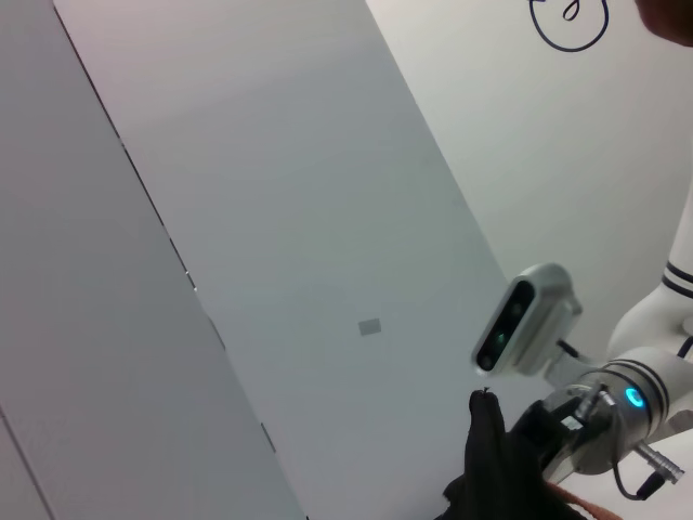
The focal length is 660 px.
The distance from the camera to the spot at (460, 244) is 101 cm.
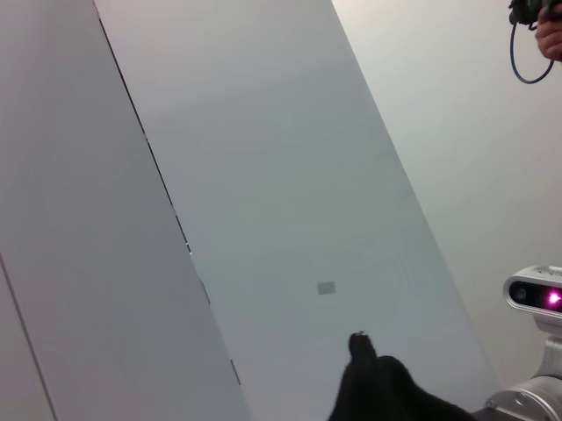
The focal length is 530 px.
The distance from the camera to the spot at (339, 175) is 101 cm.
